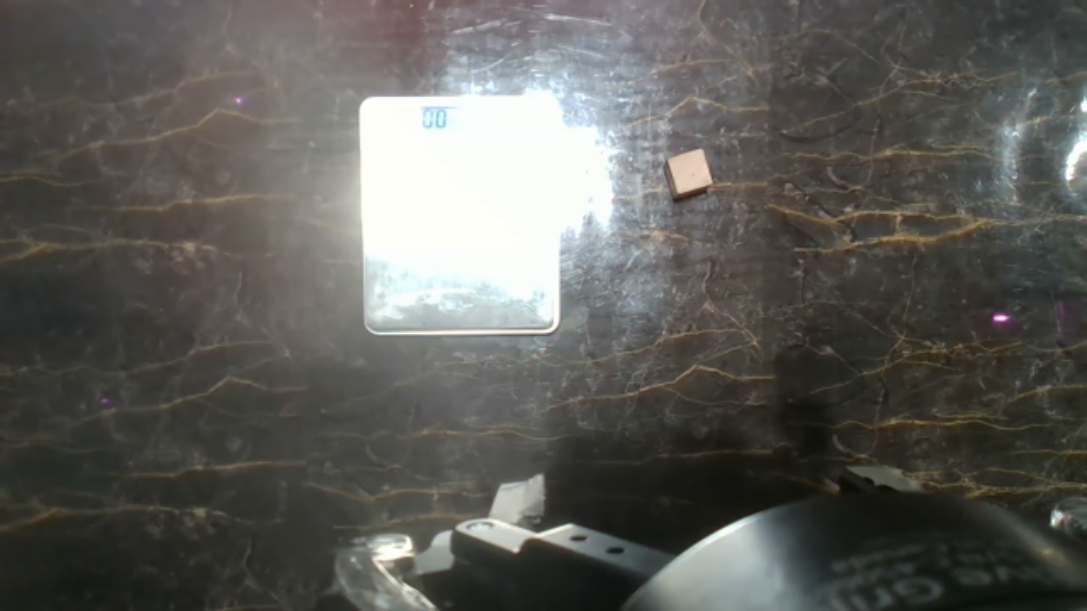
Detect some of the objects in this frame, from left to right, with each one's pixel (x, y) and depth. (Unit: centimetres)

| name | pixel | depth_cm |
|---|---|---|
| white digital scale | [462, 229] | 41.5 |
| small wooden cube | [687, 173] | 40.3 |

